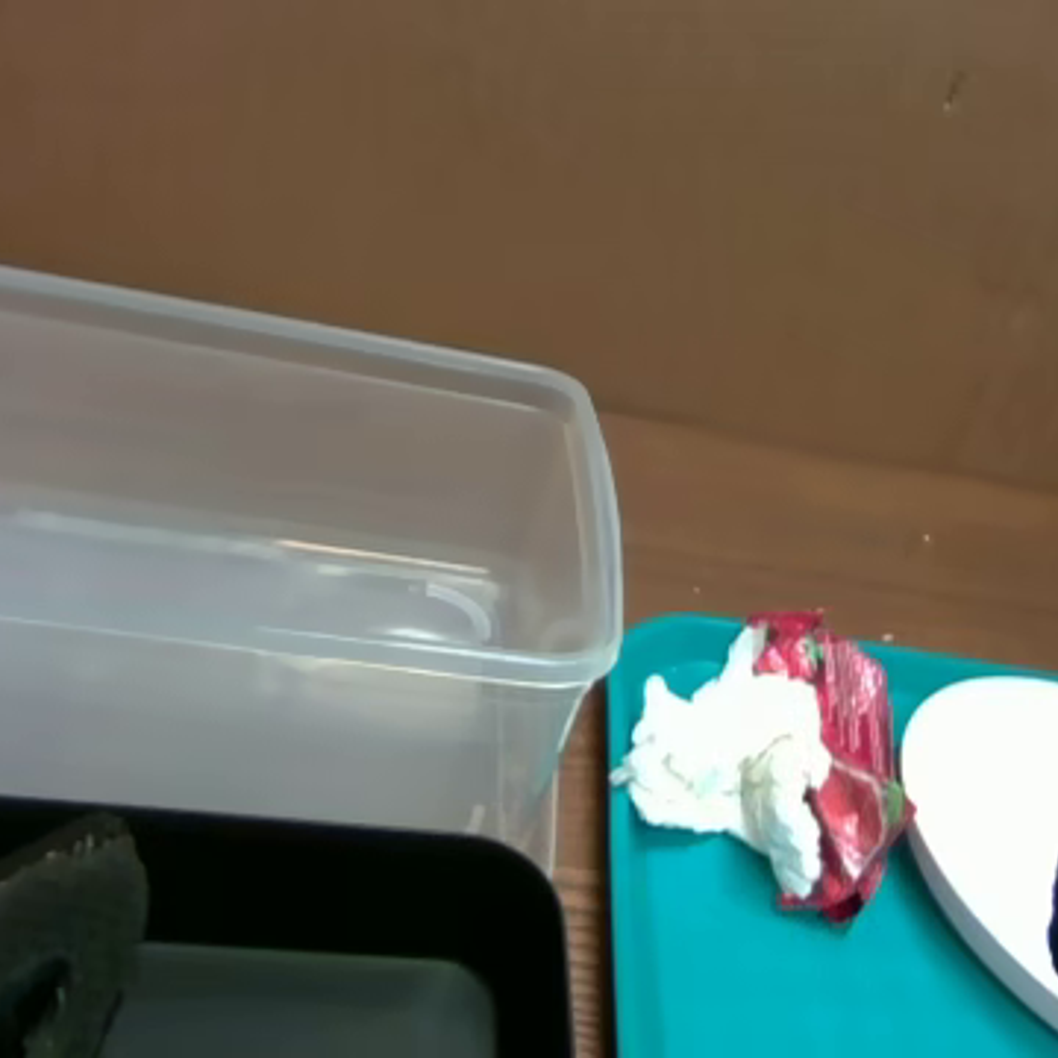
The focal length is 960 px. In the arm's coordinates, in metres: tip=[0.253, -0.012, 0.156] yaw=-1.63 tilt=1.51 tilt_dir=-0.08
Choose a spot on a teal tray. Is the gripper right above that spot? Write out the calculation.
Teal tray: pixel (747, 983)
Going straight down, the gripper lands: below the picture
Gap right in the picture ≈ 0.085 m
Gap up in the picture ≈ 0.112 m
Picture right, in the arm's axes = (cos(yaw), sin(yaw)) = (cos(-1.63), sin(-1.63)) = (-0.059, -0.998)
Picture up, in the arm's axes = (-sin(yaw), cos(yaw)) = (0.998, -0.059)
Move = gap right × picture right + gap up × picture up = 0.085 × (-0.059, -0.998) + 0.112 × (0.998, -0.059) = (0.107, -0.091) m
New position = tip + move = (0.253, -0.012) + (0.107, -0.091) = (0.360, -0.103) m
Distance to move = √(0.107² + (-0.091)²) = 0.140 m
Lined up (within 0.02 m)? 0.140 ≥ 0.02, so no
